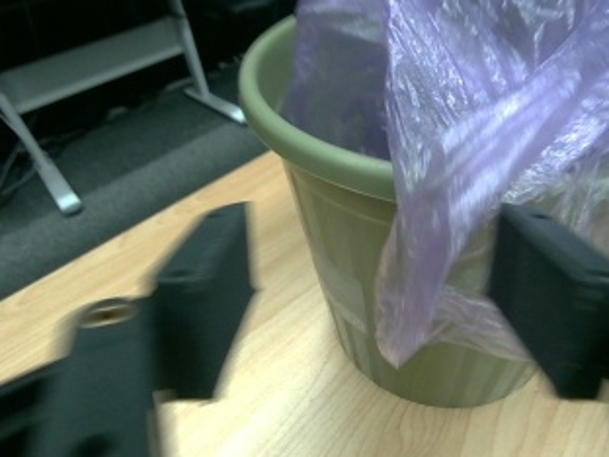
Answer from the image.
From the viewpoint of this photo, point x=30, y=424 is 6.7 cm away.
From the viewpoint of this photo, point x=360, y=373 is 29.0 cm away.
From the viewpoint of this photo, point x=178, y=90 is 220.5 cm away.
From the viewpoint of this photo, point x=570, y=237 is 7.8 cm away.
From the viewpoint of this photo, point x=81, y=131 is 198.7 cm away.
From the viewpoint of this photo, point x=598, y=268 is 6.7 cm away.
